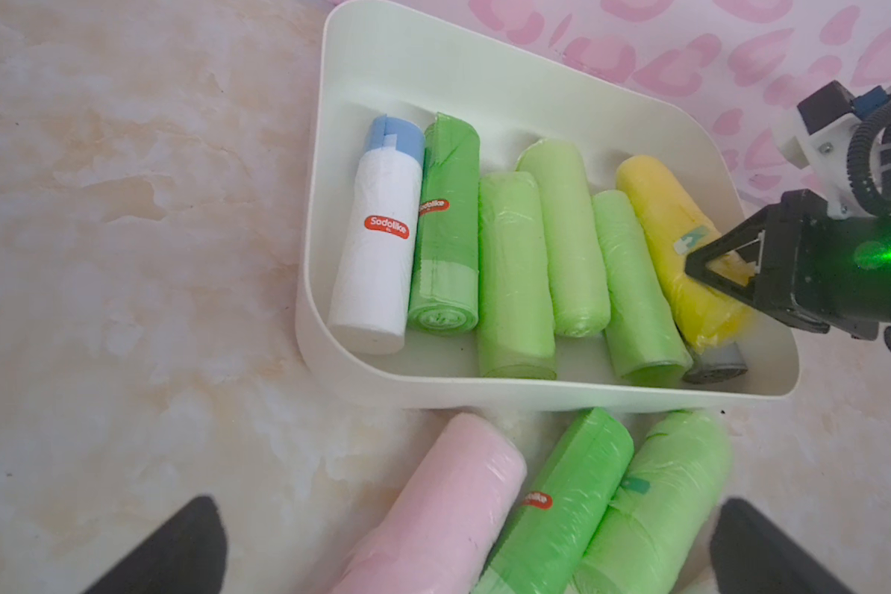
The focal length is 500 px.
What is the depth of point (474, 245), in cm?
32.8
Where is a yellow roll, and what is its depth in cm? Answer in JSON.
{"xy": [709, 314], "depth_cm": 35.0}
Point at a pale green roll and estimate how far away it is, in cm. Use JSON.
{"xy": [550, 159], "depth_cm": 39.3}
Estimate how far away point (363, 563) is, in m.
0.229
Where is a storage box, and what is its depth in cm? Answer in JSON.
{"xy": [405, 66], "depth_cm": 39.1}
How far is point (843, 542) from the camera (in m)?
0.408
